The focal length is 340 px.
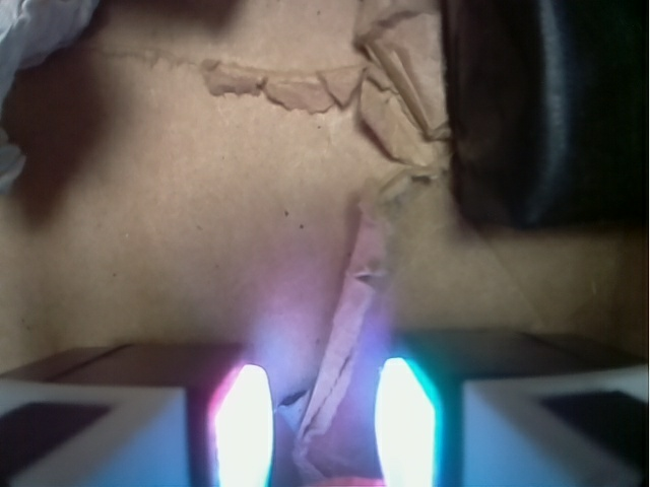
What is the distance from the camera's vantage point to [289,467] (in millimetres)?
71

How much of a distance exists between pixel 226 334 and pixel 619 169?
0.07m

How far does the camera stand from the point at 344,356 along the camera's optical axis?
0.224 ft

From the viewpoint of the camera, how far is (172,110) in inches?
2.36

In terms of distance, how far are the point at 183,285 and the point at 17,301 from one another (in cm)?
3.3

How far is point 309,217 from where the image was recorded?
0.07m

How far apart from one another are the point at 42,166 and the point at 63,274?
0.02 meters

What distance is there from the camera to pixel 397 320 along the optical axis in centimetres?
6.9

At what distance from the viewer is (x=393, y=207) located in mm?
64

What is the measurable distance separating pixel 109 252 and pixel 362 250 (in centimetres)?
4.9

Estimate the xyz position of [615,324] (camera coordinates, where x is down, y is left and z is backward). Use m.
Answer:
(0.019, -0.075, -0.075)

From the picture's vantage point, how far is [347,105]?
63 millimetres

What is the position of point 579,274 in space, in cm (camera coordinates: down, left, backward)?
(0.6, -6.2, -7.2)

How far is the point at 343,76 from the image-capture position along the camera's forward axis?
0.200ft

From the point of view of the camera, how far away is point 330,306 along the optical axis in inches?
2.68

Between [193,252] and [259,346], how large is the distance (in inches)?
0.91

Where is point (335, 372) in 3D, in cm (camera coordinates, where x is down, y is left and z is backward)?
(2.6, -0.6, -6.8)

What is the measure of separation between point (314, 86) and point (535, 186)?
0.133ft
